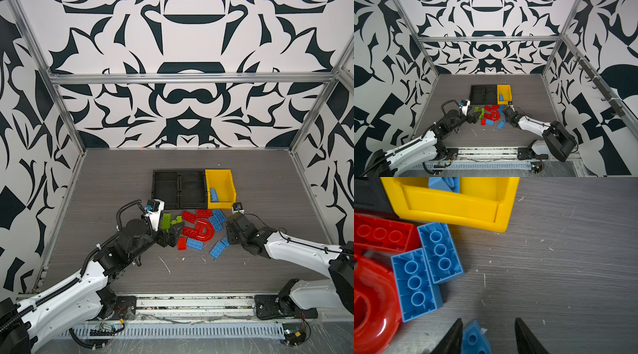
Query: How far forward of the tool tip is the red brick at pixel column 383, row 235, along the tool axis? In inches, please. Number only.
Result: 2.1
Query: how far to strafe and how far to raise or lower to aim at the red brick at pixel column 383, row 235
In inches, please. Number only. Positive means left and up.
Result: [4.6, 2.6]
